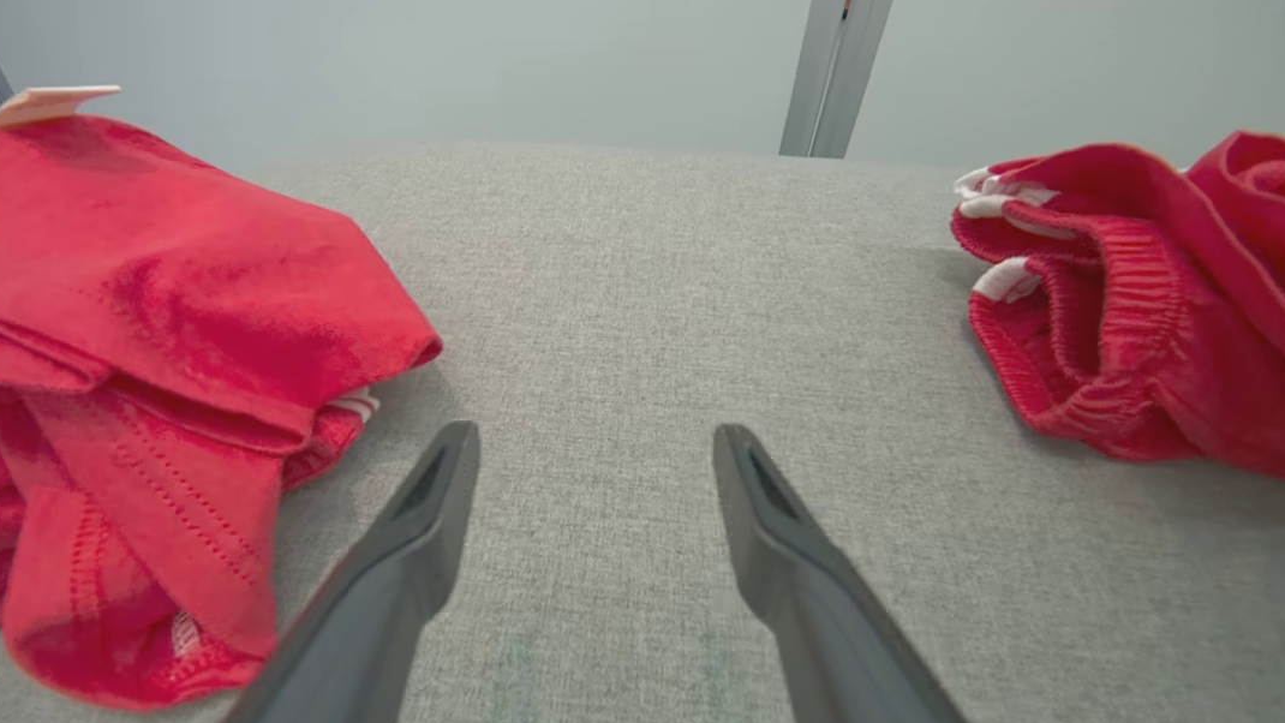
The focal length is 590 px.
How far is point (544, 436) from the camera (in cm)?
19.0
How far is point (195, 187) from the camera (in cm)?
18.6
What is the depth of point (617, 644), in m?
0.146
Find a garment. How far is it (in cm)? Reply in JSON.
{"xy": [1155, 309], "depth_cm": 15.0}
